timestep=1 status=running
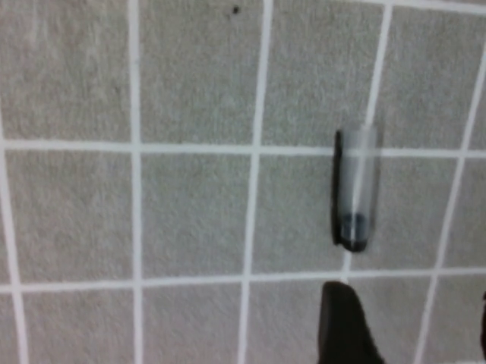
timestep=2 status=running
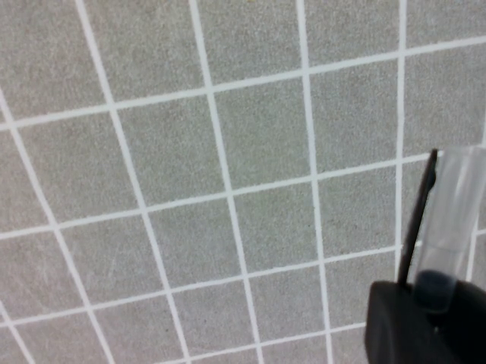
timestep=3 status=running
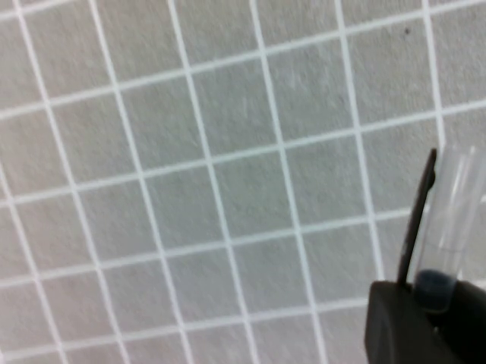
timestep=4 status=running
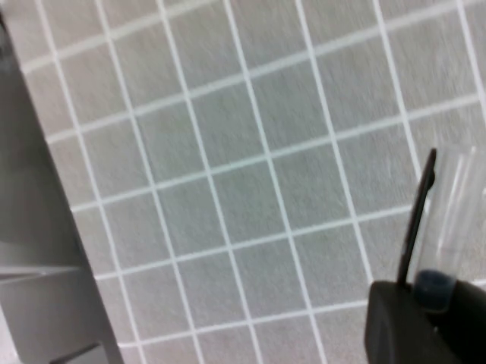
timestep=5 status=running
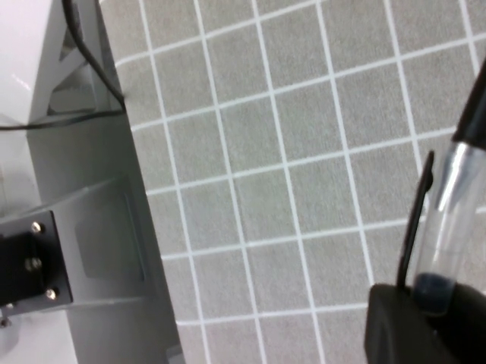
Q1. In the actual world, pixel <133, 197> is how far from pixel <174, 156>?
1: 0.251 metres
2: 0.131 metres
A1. 1

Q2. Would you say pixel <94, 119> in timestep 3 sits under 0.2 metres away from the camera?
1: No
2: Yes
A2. 1

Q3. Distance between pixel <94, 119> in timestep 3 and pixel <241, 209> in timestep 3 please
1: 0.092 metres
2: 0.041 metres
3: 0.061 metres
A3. 1

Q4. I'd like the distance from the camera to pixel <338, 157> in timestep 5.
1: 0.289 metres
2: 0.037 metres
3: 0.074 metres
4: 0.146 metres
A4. 1

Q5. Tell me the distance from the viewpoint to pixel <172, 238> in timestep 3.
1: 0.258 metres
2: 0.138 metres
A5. 1

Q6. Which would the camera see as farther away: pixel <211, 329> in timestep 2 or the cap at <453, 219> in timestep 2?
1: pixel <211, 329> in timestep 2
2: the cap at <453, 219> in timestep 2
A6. 1

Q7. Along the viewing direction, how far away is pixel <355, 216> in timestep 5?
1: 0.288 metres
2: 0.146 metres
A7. 1

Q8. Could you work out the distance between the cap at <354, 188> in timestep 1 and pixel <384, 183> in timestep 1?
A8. 0.012 metres

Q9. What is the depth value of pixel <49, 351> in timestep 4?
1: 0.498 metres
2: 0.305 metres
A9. 1

